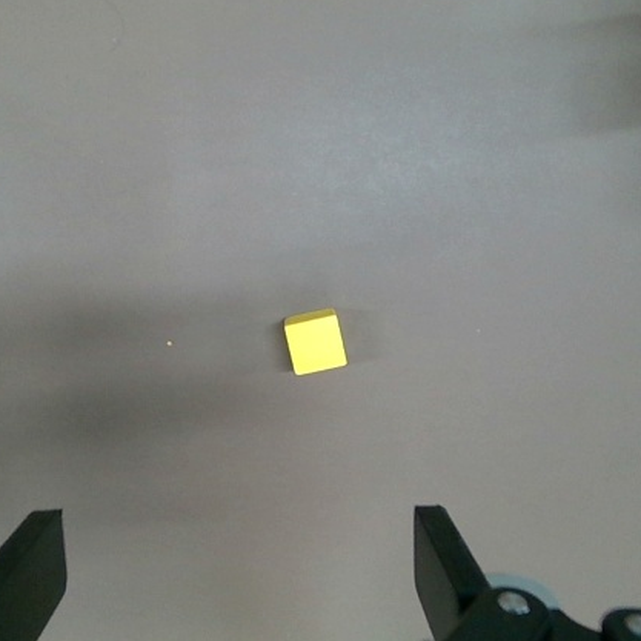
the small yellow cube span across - 5 cm.
